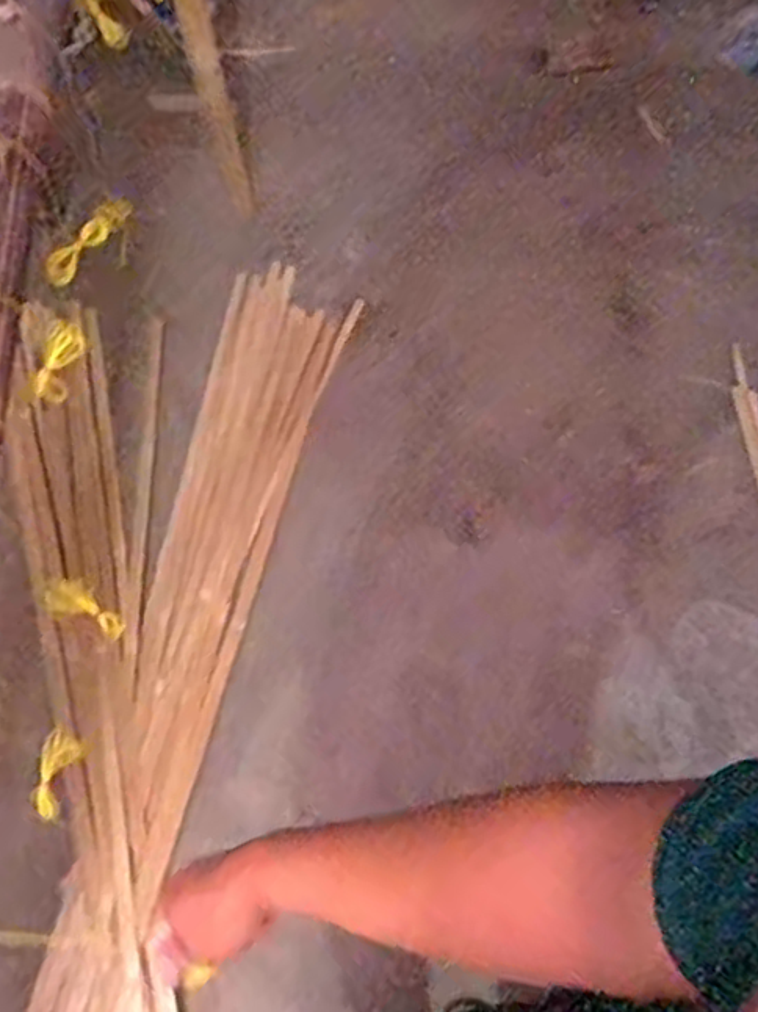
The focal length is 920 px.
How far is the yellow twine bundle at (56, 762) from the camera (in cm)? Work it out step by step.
Endpoints: (73, 732), (38, 815)
Actual span ≈ 9.3 cm
Apparent span = √((73 - 38)² + (815 - 732)²) = 90 px
Depth = focal length × actual span / apparent span = 920 × 9.3 / 90 = 95.1 cm
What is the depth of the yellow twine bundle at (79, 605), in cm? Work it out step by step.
Endpoints: (43, 592), (125, 625)
Actual span ≈ 10.0 cm
Apparent span = √((125 - 43)² + (625 - 592)²) = 88 px
Depth = focal length × actual span / apparent span = 920 × 10.0 / 88 = 104.5 cm
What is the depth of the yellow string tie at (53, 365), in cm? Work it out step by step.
Endpoints: (74, 320), (45, 403)
Actual span ≈ 8.9 cm
Apparent span = √((74 - 45)² + (403 - 320)²) = 88 px
Depth = focal length × actual span / apparent span = 920 × 8.9 / 88 = 93.0 cm
